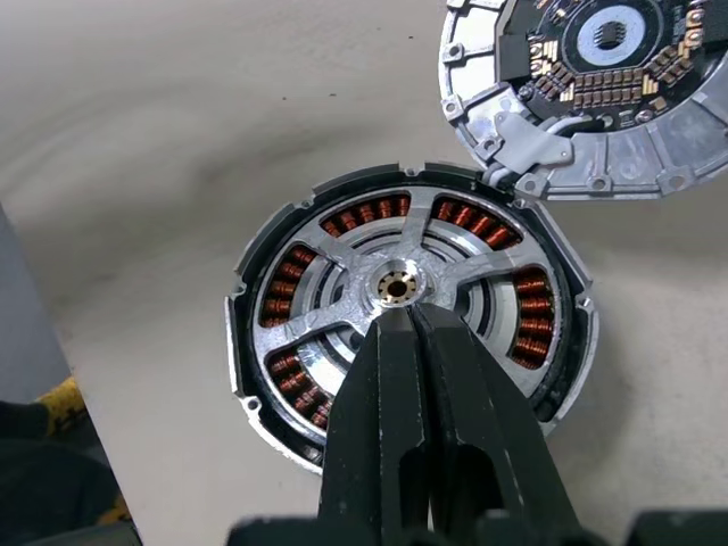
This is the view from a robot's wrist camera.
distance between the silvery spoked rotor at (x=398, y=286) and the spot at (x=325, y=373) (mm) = 28
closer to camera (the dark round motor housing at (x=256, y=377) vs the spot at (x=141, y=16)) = dark round motor housing at (x=256, y=377)
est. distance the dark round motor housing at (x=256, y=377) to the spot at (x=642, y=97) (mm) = 120
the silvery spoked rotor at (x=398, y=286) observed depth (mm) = 113
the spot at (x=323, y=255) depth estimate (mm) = 123
